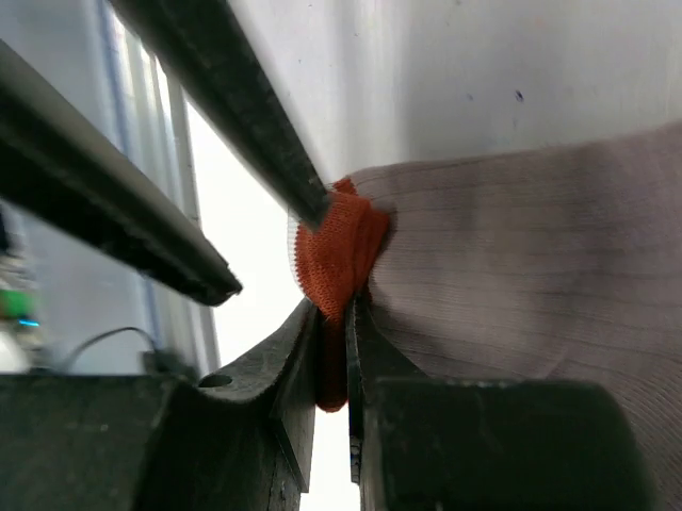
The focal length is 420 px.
Which lies at the greater depth: the spot at pixel (520, 179) or the spot at pixel (637, 55)? Answer in a sentence.
The spot at pixel (520, 179) is more distant.
Could you check which is nearer to the camera, the spot at pixel (51, 339) or the spot at pixel (409, 261)? Tell me briefly.
Closer: the spot at pixel (409, 261)
What depth would a depth sensor at the camera report for the brown sock at (512, 267)? No need to be exact. Tell me briefly.
Close to 11 centimeters.
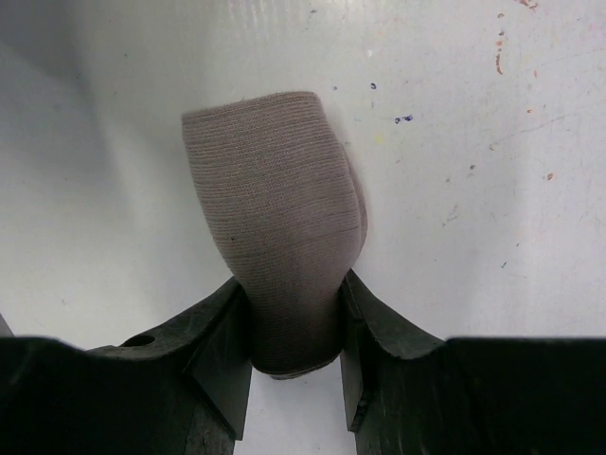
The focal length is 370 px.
Which lies at the greater depth: the spot at pixel (327, 430) or the taupe-brown sock at (275, 191)? Answer in a sentence.
The spot at pixel (327, 430) is more distant.
Could you check which is nearer to the camera, the spot at pixel (393, 348) or the spot at pixel (359, 153)? Tell me briefly.
Closer: the spot at pixel (393, 348)
What depth would a depth sensor at the camera report for the spot at pixel (224, 155)? No need to be exact. Tell me briefly.
Close to 10 centimeters.
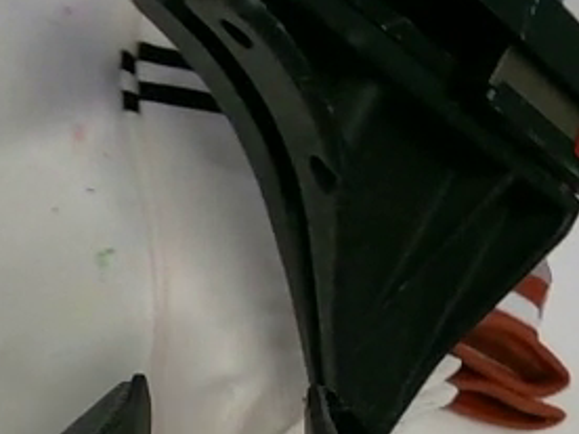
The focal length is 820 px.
Which lies at the greater depth: the spot at pixel (437, 229) or the spot at pixel (76, 107)? Answer in a sentence.
The spot at pixel (76, 107) is more distant.
Could you check which is nearer to the camera, the spot at pixel (194, 265) or the spot at pixel (296, 258)? Tell me briefly.
Closer: the spot at pixel (296, 258)
What depth would a depth sensor at the camera report for the spot at pixel (529, 284)? No need to be exact. Tell me briefly.
Close to 31 centimeters.
